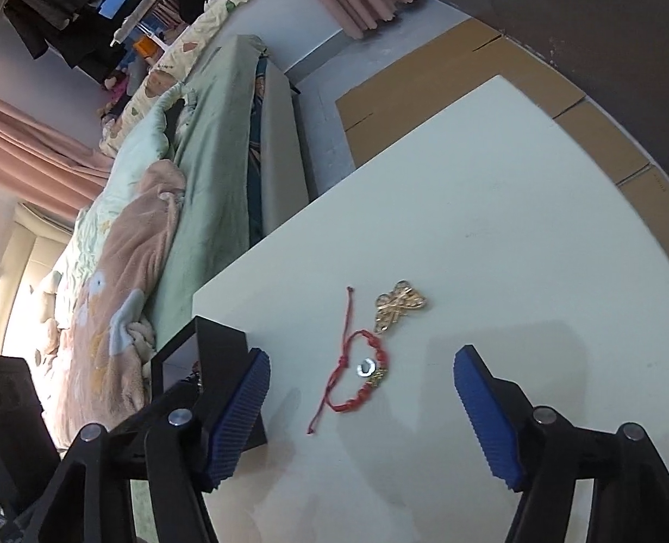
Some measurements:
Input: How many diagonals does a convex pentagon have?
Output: A convex pentagon has five diagonals.
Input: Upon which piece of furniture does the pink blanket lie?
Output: On the bed.
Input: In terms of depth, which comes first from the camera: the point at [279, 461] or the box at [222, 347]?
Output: The point at [279, 461]
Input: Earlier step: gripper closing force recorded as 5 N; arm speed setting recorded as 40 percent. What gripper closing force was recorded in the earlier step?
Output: 5 N.
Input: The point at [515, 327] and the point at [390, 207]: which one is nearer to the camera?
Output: The point at [515, 327]
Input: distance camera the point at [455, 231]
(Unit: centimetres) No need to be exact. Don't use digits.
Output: Twenty-two centimetres
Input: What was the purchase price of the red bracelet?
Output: The photo cannot show that.
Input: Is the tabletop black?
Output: No, the tabletop is white.
